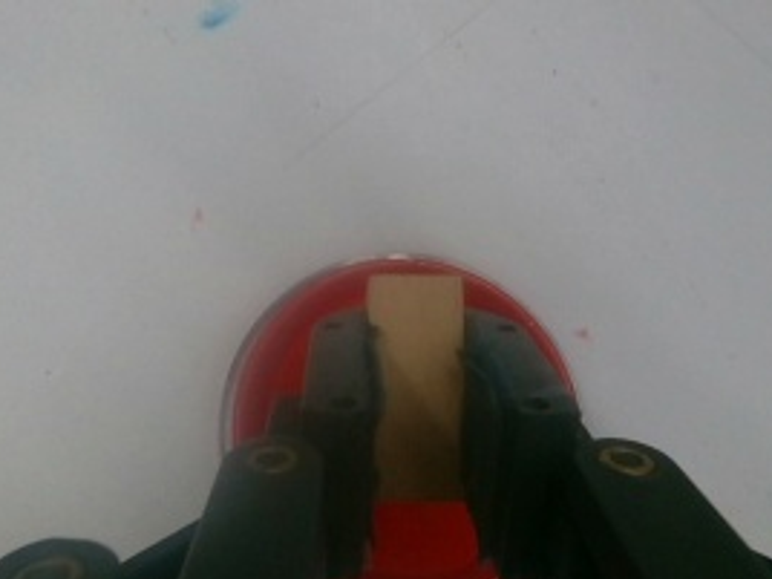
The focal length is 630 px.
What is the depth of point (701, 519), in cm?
6.4
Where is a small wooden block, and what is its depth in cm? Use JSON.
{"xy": [416, 303], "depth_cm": 10.3}
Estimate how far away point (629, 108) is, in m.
0.179
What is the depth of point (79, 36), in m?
0.163
